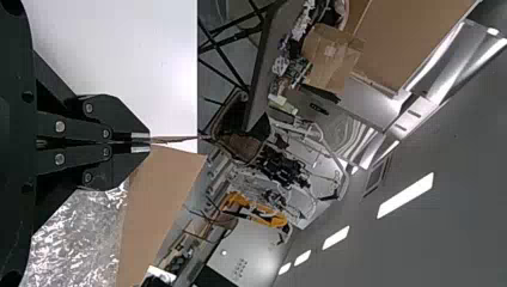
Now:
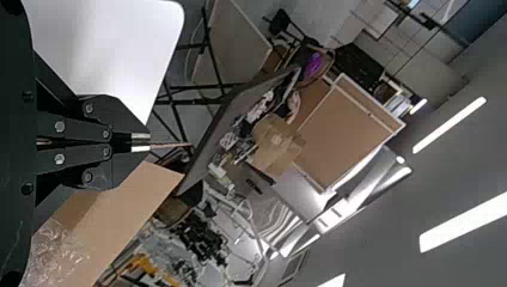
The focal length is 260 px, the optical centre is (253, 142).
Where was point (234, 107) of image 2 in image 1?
[277, 27]
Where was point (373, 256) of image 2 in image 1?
[466, 149]
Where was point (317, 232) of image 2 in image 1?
[395, 139]
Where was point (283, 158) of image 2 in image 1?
[342, 68]
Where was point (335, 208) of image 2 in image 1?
[412, 109]
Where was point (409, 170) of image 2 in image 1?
[505, 41]
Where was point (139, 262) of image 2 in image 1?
[233, 198]
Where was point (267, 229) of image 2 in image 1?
[342, 146]
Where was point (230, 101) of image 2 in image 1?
[270, 21]
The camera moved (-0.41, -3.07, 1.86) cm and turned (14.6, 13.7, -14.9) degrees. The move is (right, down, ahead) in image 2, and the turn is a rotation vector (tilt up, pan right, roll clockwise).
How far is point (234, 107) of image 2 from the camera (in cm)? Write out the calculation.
In image 1: (277, 27)
Lens distortion: small
With the camera's turn undone = (277, 27) rotated by (-14.6, -13.7, 14.9) degrees = (234, 101)
Parallax in y = 101 - 107 = -6 px, too small to triangulate
Depth by eye ~ 109.8 cm
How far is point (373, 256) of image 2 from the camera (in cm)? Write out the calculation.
In image 1: (466, 149)
Lens distortion: small
With the camera's turn undone = (466, 149) rotated by (-14.6, -13.7, 14.9) degrees = (371, 254)
Parallax in x = 371 - 373 = -2 px, too small to triangulate
Depth by eye ~ 324.1 cm
